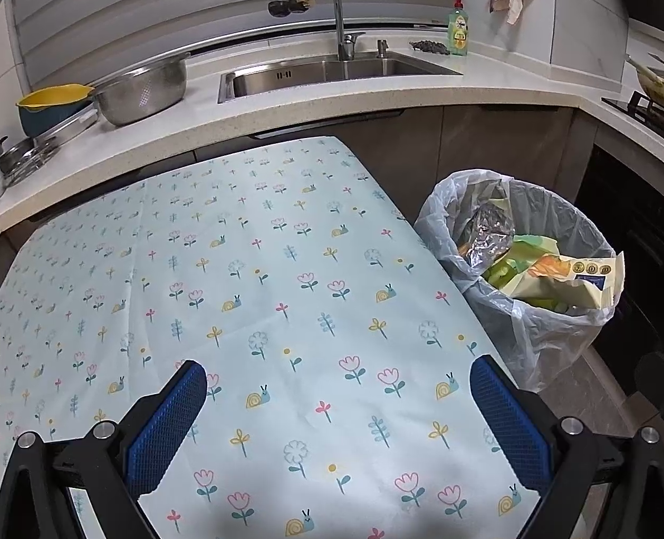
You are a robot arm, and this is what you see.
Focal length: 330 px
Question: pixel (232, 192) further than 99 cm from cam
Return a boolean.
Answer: False

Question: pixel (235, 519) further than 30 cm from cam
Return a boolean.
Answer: False

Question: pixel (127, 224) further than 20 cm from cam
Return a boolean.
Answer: True

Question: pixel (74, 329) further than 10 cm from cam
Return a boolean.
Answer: True

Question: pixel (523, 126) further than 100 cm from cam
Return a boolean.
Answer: False

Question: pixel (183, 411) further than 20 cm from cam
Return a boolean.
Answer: False

